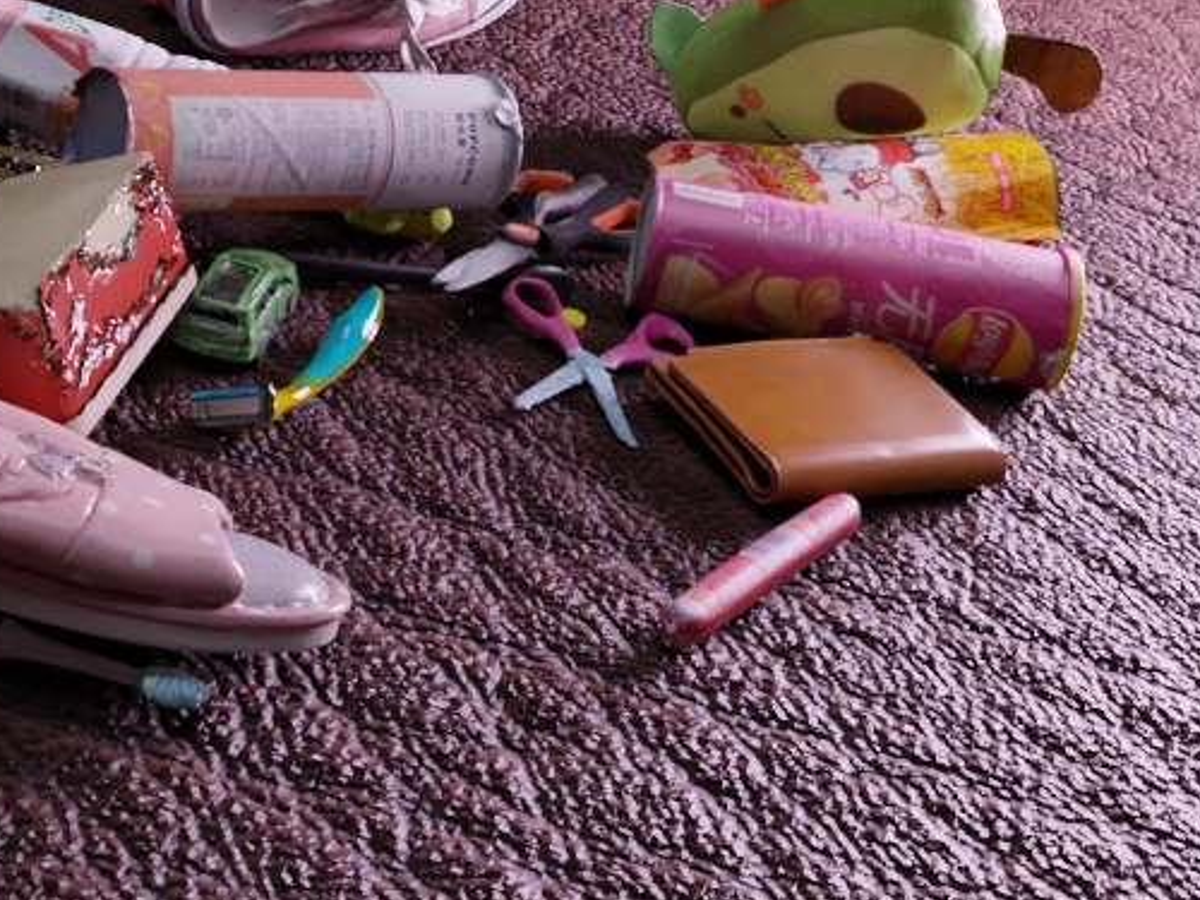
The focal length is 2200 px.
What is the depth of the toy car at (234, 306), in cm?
100.3
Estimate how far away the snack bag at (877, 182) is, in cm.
121.4
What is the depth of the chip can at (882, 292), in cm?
108.5
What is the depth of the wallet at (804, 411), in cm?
99.8
